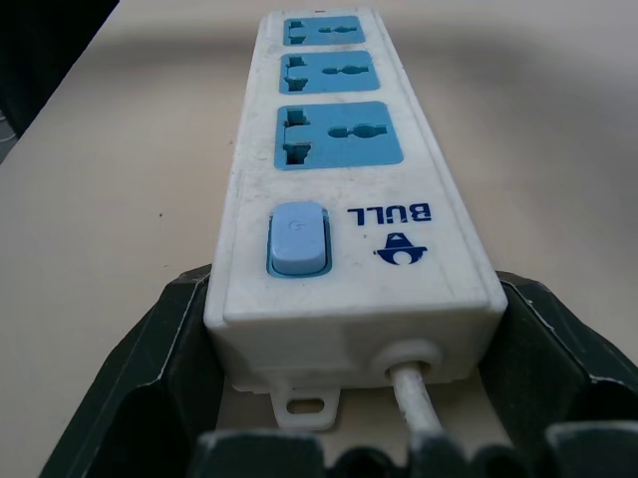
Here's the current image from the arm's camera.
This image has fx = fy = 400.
### Find the distance between the blue switch at 298,240 and the camera. (Unit: centimetres)
Around 7.5 centimetres

### Judging by the image, how wide do you think the blue switch at 298,240 is, in centimetres?
Around 1.1 centimetres

